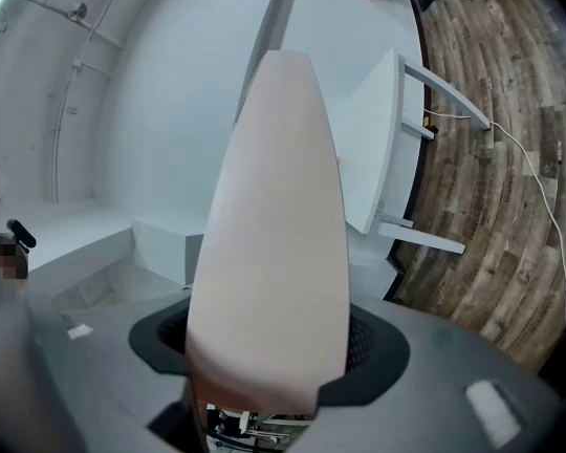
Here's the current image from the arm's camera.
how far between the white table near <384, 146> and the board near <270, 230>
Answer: 0.644 metres
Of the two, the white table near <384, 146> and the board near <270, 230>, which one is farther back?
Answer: the white table
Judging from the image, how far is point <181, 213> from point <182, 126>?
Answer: 0.656 metres
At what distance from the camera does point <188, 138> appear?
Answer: 0.900 metres
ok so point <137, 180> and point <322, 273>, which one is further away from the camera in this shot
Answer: point <137, 180>
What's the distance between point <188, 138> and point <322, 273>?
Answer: 1.246 metres
